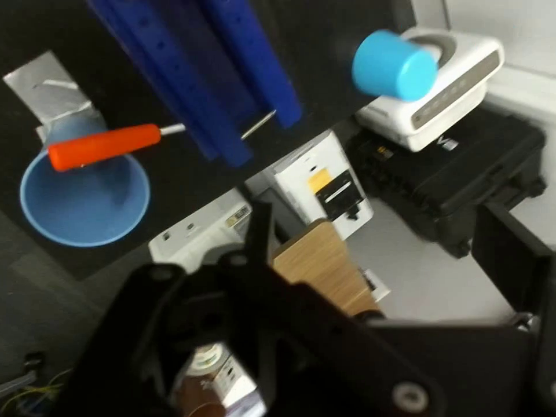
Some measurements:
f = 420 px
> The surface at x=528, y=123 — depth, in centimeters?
Maybe 125.1 cm.
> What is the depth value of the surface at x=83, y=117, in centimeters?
43.0 cm.
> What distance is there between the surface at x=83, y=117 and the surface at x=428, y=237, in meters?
They're about 1.294 m apart.
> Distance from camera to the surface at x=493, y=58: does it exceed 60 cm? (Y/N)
Y
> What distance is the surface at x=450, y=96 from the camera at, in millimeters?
Maybe 1158 mm.
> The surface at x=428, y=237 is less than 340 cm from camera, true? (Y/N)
Y
